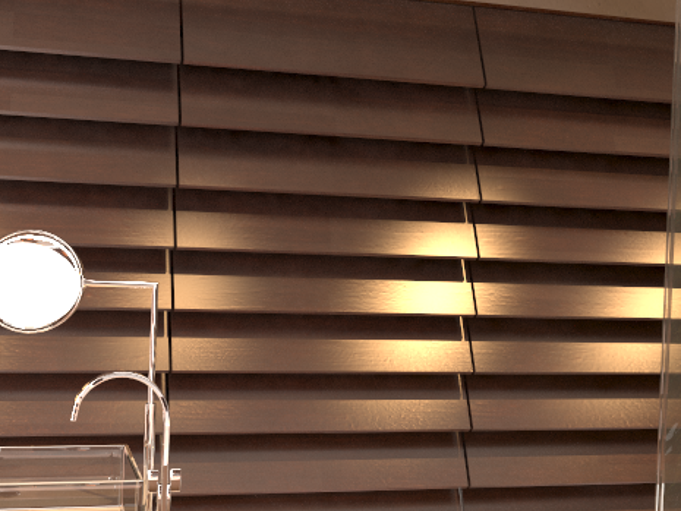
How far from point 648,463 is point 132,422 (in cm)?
176

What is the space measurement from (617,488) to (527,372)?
0.57m

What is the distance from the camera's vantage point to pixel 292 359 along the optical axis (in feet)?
13.6

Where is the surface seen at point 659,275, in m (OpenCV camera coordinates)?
(1.13, 0.07, 4.51)

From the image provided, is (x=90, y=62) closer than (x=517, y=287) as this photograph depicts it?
Yes

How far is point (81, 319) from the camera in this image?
4062mm

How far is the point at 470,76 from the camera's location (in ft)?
13.9

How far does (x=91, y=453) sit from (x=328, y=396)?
187 cm

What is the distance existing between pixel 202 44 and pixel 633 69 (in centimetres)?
148

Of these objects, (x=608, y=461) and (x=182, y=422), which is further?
(x=608, y=461)

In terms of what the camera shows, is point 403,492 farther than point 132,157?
Yes

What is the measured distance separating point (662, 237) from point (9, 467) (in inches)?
108

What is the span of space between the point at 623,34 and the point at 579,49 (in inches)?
7.9

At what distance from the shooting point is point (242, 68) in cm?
408

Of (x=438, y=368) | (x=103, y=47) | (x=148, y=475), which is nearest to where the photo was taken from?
(x=148, y=475)

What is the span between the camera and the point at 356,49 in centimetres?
420

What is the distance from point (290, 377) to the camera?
4225mm

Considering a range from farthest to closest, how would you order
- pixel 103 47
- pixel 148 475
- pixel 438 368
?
pixel 438 368 > pixel 103 47 > pixel 148 475

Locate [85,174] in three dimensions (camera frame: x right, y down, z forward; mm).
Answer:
(-755, -241, 3981)

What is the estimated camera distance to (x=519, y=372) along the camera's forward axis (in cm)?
431

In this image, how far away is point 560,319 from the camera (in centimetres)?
444

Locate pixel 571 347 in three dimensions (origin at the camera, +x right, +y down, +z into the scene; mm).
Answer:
(791, 316, 4395)

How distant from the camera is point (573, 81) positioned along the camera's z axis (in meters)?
4.35
